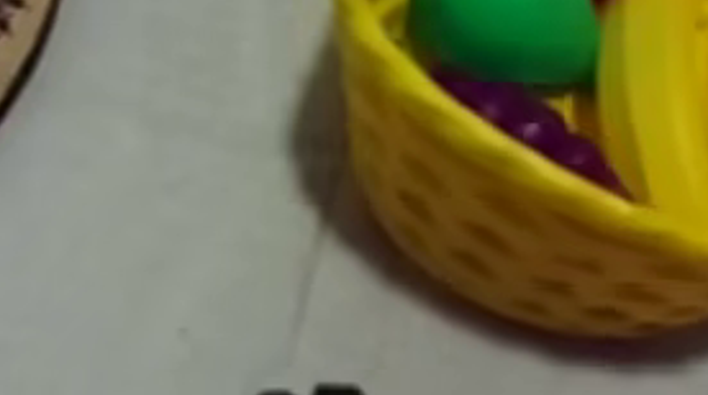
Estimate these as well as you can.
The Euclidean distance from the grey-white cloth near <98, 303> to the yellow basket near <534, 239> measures 14 cm.
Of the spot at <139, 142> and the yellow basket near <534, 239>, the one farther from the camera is the spot at <139, 142>.
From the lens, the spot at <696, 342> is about 34 cm away.
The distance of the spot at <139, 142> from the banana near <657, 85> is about 19 cm.
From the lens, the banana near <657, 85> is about 35 cm away.
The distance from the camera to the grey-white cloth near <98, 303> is 30 cm.
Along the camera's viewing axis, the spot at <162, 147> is 33 cm out.
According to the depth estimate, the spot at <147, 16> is 36 cm from the camera.
